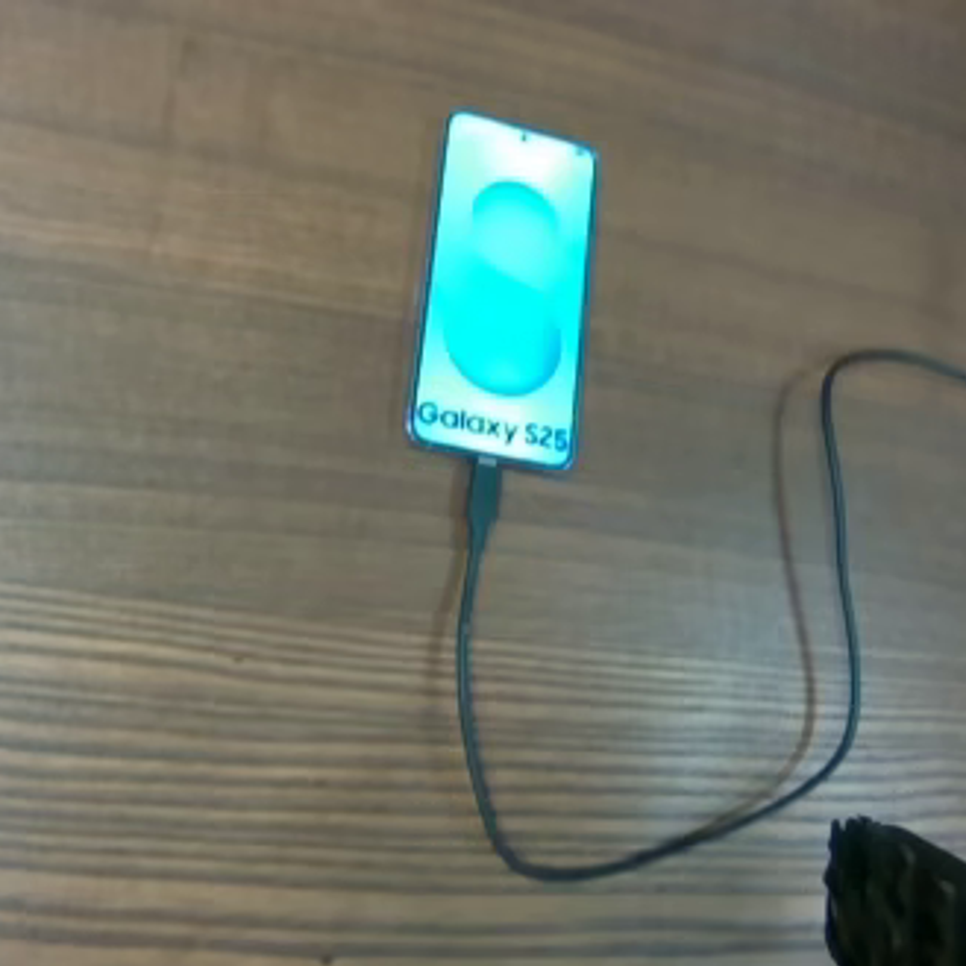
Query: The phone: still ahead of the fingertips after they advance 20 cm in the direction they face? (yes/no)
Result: Yes.
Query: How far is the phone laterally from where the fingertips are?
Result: 4.3 cm right.
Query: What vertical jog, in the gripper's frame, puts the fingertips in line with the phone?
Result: 0.6 cm up.
